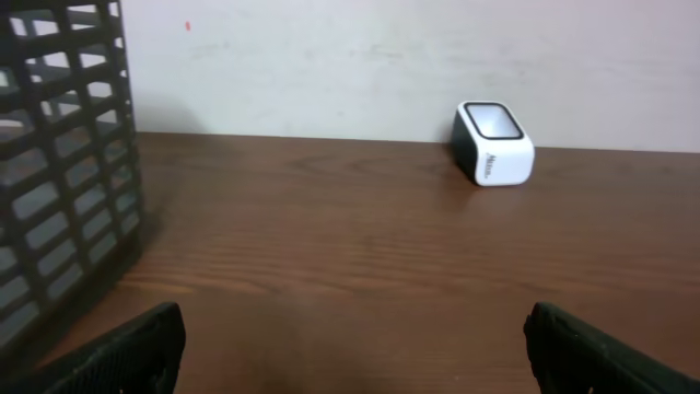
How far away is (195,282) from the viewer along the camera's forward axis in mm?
322

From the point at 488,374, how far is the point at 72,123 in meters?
0.344

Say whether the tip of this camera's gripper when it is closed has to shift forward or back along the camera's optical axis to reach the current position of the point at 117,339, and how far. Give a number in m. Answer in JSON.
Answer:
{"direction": "back", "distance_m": 0.025}

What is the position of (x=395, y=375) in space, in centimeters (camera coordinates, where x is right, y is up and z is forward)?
(3.1, -13.0, 25.9)

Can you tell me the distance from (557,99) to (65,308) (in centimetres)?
70.4

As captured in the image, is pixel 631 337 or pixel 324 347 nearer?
pixel 324 347

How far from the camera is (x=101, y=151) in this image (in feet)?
0.864

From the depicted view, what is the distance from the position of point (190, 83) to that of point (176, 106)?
0.160ft

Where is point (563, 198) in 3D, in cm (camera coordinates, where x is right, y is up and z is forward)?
(29.5, -0.1, 49.5)

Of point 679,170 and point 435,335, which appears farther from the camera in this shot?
point 679,170

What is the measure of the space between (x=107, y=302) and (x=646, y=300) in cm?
49.3

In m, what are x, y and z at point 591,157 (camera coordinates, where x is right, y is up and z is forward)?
(0.423, 0.072, 0.626)

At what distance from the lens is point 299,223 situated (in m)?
0.408

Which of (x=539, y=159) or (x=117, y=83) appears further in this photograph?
(x=539, y=159)

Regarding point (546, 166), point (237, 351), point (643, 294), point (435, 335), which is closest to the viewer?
point (237, 351)

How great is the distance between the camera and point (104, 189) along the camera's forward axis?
0.274m

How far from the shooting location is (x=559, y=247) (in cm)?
40.0

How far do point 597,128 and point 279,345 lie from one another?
2.164 feet

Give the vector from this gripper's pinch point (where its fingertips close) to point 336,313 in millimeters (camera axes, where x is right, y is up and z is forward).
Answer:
(-14, -65, 208)

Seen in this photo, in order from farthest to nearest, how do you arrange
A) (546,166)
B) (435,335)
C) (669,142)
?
(669,142)
(546,166)
(435,335)

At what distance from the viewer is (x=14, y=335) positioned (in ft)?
0.732

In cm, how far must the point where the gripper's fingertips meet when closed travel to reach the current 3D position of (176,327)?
4.5

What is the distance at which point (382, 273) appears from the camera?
34.8 centimetres

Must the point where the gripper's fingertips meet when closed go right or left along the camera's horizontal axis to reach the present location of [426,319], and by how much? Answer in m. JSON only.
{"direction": "right", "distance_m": 0.063}

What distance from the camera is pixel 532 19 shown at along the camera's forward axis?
53.1cm

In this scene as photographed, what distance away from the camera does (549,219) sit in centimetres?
44.7

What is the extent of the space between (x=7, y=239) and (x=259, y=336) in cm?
17.0
